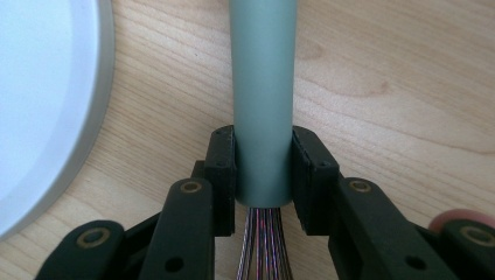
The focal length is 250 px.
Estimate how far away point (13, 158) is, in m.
0.108
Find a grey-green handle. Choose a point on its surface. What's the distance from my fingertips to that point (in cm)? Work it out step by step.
Where the fingertips would meet: pixel (267, 154), depth ~ 11.2 cm
Grey-green handle: pixel (262, 18), depth ~ 7.5 cm
Ahead = object depth - fingertip depth = 7.5 - 11.2 = -3.7 cm
Right of the fingertips ~ -0.4 cm
Down from the fingertips ~ -4.3 cm
Distance = sqrt(ahead**2 + right**2 + down**2) = sqrt((-3.7)**2 + (-0.4)**2 + (-4.3)**2) = 5.7 cm
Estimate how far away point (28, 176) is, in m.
0.108
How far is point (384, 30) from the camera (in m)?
0.113
